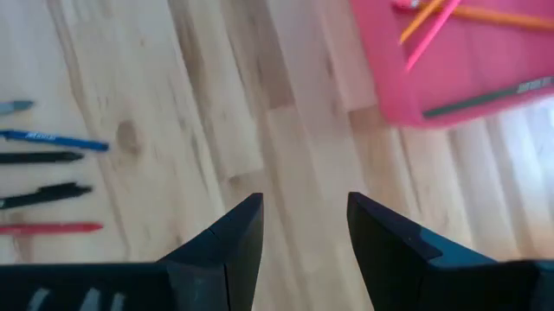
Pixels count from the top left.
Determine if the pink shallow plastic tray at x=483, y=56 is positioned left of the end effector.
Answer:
No
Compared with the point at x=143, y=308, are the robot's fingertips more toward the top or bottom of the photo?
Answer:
The robot's fingertips are nearer the top of the photo than the point at x=143, y=308.
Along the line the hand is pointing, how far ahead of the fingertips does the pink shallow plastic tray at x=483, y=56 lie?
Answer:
Close to 19.9 cm.
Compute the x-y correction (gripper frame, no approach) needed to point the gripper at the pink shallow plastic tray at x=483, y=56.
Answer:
The gripper should go 18.9 cm right and 5.2 cm up.
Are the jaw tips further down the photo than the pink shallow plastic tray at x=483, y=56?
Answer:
Yes.
